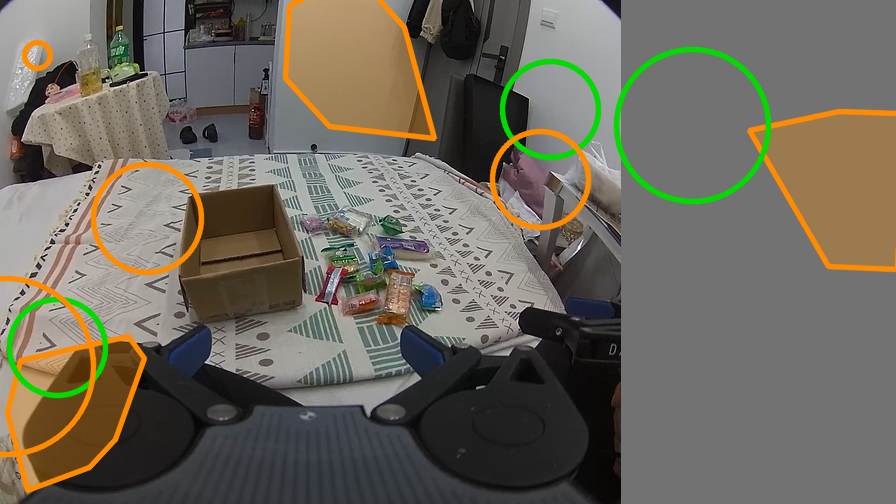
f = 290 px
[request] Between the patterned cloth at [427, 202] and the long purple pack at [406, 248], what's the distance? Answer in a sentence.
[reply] The actual distance between the patterned cloth at [427, 202] and the long purple pack at [406, 248] is close to 25.4 centimetres.
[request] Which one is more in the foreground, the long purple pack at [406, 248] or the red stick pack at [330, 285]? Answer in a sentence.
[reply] Of the long purple pack at [406, 248] and the red stick pack at [330, 285], the one in front from the camera's view is the red stick pack.
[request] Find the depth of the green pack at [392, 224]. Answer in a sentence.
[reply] Measured from the camera, the green pack at [392, 224] is 55.3 centimetres away.
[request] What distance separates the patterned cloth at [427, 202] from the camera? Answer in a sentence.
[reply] From where the picture was taken, the patterned cloth at [427, 202] is about 67.5 centimetres away.
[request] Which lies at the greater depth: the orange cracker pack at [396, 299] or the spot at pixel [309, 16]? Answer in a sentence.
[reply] In this photo, of the orange cracker pack at [396, 299] and the spot at pixel [309, 16], the more distant one is the spot at pixel [309, 16].
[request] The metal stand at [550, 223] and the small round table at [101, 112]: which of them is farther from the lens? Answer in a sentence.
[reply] Seen from the camera, of the metal stand at [550, 223] and the small round table at [101, 112] the further one is the small round table.
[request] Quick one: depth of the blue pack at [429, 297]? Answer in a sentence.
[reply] The blue pack at [429, 297] appears at a camera distance of 41.2 centimetres.
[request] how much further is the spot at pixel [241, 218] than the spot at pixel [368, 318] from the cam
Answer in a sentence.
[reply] The spot at pixel [241, 218] sits deeper in the scene than the spot at pixel [368, 318], by 8.5 centimetres.
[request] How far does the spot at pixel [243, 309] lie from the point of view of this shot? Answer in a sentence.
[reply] The spot at pixel [243, 309] has a depth from the camera of 36.6 centimetres.
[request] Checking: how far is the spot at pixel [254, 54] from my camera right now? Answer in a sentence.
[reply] The camera sees the spot at pixel [254, 54] at a depth of 213.9 centimetres.
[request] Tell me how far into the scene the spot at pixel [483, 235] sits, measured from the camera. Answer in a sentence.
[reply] Relative to the camera, the spot at pixel [483, 235] sits at a depth of 58.1 centimetres.
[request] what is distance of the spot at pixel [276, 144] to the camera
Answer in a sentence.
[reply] The spot at pixel [276, 144] lies at roughly 171.2 centimetres from the camera.
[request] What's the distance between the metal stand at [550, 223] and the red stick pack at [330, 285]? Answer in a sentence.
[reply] A string stretched from the metal stand at [550, 223] to the red stick pack at [330, 285] would measure 55.2 centimetres.
